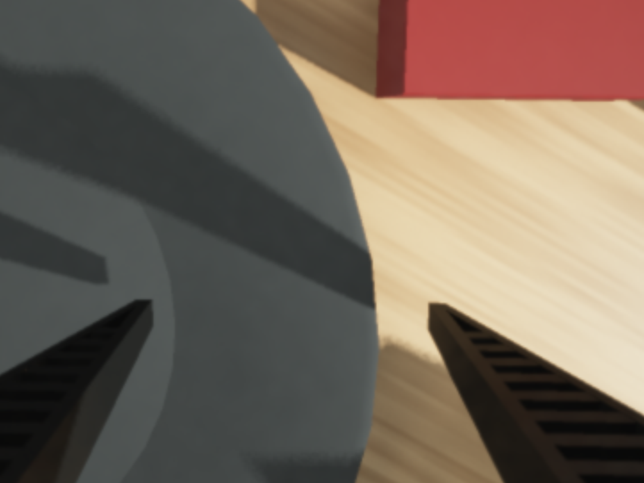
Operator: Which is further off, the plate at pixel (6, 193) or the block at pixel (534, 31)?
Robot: plate
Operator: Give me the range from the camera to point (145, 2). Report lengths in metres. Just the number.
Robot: 0.130
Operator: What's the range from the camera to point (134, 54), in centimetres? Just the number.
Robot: 13.5
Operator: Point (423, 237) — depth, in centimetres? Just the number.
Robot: 16.3
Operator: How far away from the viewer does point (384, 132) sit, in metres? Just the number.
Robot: 0.157
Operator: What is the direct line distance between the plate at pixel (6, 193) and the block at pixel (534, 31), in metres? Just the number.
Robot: 0.127
